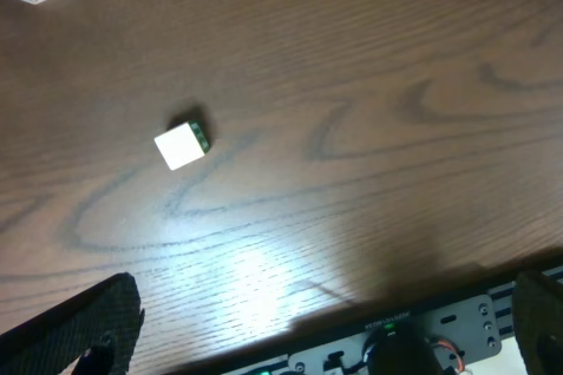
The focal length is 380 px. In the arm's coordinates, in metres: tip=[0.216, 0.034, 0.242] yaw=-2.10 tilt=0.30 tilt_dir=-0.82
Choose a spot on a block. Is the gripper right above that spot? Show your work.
Block: pixel (183, 145)
Going straight down, the gripper lands at: (297, 159)
Gap right in the image ≈ -0.092 m
Gap up in the image ≈ 0.016 m
Image right, in the arm's axes = (cos(yaw), sin(yaw)) = (cos(-2.10), sin(-2.10)) = (-0.505, -0.863)
Image up, in the arm's axes = (-sin(yaw), cos(yaw)) = (0.863, -0.505)
Move = gap right · image right + gap up · image up = -0.092 · (-0.505, -0.863) + 0.016 · (0.863, -0.505) = (0.060, 0.071) m
Target = tip + move = (0.216, 0.034) + (0.060, 0.071) = (0.276, 0.105) m
Length of the move = √(0.060² + 0.071²) = 0.093 m
Lined up (within 0.02 m)? 0.093 ≥ 0.02, so no
